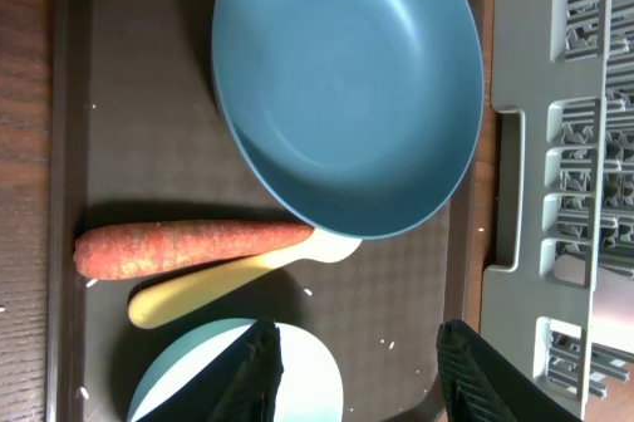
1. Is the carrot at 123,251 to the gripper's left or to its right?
Left.
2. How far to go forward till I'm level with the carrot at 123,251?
8.8cm.
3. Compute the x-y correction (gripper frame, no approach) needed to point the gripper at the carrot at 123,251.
10.9cm left / 3.5cm down.
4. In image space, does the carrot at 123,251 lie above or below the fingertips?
Above.
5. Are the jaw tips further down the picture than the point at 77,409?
No.
